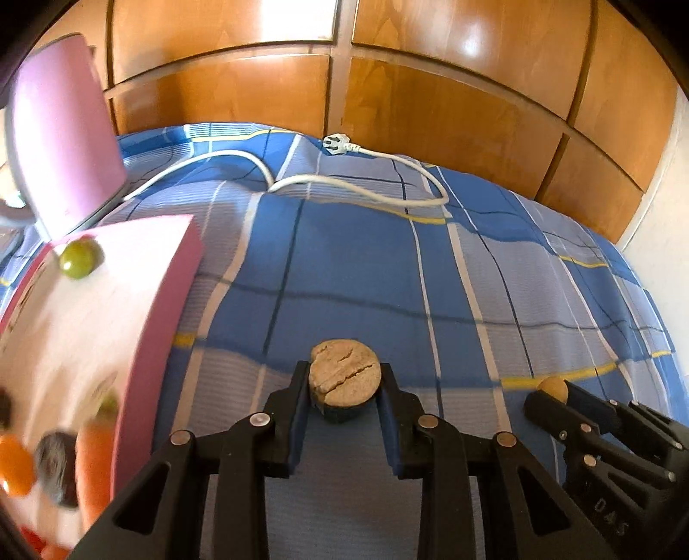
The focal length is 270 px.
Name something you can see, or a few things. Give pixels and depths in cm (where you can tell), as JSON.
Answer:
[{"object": "pink box lid", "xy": [65, 142]}, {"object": "pink-sided box", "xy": [142, 328], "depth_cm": 9.2}, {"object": "carrot", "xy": [95, 465]}, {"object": "green fruit", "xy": [80, 259]}]

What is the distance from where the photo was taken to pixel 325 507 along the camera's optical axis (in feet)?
0.282

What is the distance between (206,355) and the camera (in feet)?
0.406

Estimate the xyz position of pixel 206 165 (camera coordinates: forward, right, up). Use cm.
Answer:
(25.7, -16.3, 16.1)

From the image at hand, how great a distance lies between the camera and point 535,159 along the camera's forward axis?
30.9 cm

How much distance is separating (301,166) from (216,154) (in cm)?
12.1

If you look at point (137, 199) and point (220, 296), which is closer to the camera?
point (220, 296)

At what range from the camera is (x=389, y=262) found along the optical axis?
18.5cm

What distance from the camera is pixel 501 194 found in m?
0.298

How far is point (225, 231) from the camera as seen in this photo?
0.181 m

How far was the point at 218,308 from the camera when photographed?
5.67 inches

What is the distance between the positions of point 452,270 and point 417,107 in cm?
25.6

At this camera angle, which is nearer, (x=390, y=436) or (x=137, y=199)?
(x=390, y=436)

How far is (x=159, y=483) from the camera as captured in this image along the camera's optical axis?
45 mm

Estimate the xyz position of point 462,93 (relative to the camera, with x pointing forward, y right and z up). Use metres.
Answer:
(0.254, 0.166, 0.285)

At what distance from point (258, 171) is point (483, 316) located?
26.7cm

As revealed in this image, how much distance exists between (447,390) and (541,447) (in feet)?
0.254

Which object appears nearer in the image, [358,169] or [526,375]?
[526,375]
